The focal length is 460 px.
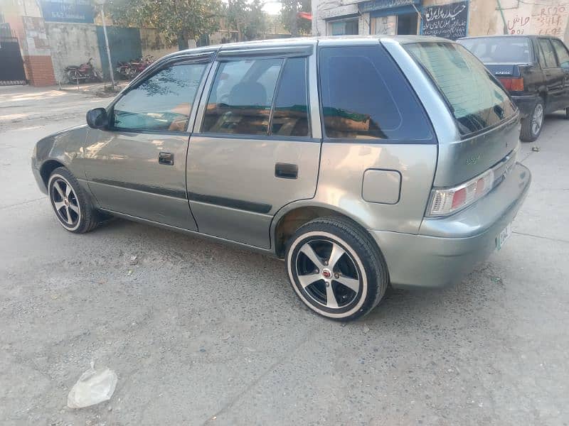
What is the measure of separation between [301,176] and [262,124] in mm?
482

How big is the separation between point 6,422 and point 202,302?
133 cm

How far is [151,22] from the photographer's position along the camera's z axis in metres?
21.1

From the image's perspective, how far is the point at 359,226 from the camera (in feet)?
8.93

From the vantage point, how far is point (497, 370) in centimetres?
247

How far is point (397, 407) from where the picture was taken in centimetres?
227

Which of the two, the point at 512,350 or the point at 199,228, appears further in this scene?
the point at 199,228

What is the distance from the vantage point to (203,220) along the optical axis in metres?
3.44

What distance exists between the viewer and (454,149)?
239cm

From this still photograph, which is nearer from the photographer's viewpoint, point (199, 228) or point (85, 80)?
point (199, 228)

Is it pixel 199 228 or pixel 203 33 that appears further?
pixel 203 33

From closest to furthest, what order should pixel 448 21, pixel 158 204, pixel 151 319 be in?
pixel 151 319 < pixel 158 204 < pixel 448 21

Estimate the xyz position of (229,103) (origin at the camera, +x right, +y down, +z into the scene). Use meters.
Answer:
(-0.38, -0.77, 3.19)

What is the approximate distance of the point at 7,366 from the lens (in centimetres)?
264

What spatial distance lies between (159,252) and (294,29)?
24413 millimetres

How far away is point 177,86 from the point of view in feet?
11.5

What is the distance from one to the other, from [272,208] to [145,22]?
68.4 feet

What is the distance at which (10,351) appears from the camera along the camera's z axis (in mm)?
2773

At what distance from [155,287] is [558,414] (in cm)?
266

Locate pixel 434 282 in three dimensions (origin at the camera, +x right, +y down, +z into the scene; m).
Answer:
(0.86, 0.40, 2.60)

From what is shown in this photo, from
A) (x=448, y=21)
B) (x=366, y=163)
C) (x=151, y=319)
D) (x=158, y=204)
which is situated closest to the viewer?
(x=366, y=163)

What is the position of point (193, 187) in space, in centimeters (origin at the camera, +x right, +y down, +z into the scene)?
(-66, -18, 334)

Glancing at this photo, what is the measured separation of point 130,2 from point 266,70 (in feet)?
61.1
